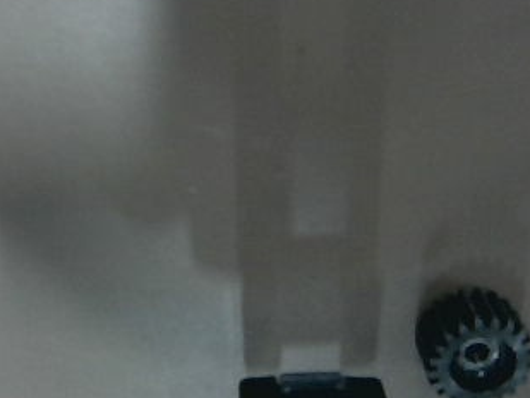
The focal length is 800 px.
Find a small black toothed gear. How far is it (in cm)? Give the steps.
Pixel: (474, 343)
Edges: (428, 370), (522, 323)
Span in the image = sqrt((522 - 428)^2 + (370 - 323)^2) = 105 px
Actual span: about 2.1 cm
Depth = focal length * actual span / span in the image = 800 * 2.1 / 105 = 16.0 cm
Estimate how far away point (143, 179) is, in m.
0.155
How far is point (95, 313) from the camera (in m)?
0.167
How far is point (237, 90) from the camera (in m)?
0.149
